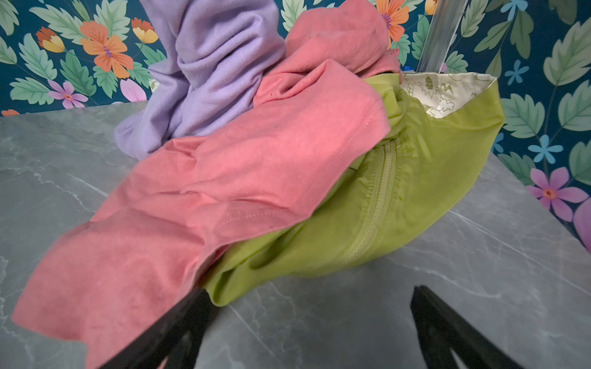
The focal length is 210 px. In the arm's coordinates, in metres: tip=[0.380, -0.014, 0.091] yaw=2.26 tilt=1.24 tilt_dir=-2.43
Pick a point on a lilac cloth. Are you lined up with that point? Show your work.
Lilac cloth: at (222, 41)
Going straight down, the gripper lands at: (314, 331)
Offset right in the picture ≈ -0.055 m
Offset up in the picture ≈ 0.141 m
Picture right, in the arm's axes = (cos(yaw), sin(yaw)) = (cos(2.26), sin(2.26)) = (-0.636, 0.772)
Picture up, in the arm's axes = (-sin(yaw), cos(yaw)) = (-0.772, -0.636)
Move = offset right × picture right + offset up × picture up = -0.055 × (-0.636, 0.772) + 0.141 × (-0.772, -0.636) = (-0.074, -0.132) m
Target = tip + move = (0.380, -0.014) + (-0.074, -0.132) = (0.306, -0.146) m
Length of the move = √((-0.074)² + (-0.132)²) = 0.151 m
Lined up (within 0.02 m)? 0.151 ≥ 0.02, so no
